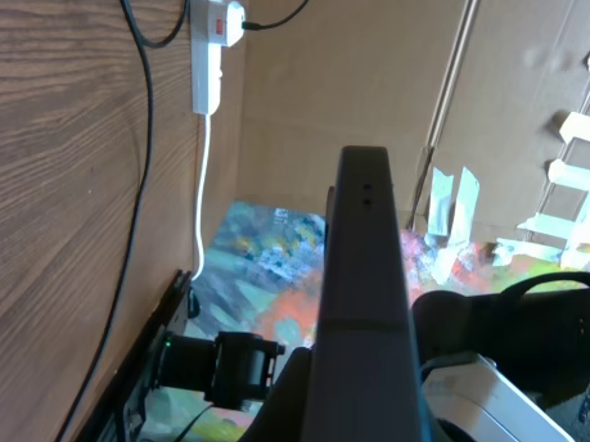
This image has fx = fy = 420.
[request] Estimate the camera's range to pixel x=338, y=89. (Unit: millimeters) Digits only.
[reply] 903
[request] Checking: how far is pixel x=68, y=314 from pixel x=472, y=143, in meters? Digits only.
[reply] 0.864
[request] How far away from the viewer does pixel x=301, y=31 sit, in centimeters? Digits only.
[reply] 85.9
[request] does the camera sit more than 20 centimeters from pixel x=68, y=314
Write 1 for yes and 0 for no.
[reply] 1
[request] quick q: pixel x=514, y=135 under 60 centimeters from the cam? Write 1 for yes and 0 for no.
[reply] 0
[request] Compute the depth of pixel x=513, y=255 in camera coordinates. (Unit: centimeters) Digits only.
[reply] 106.5
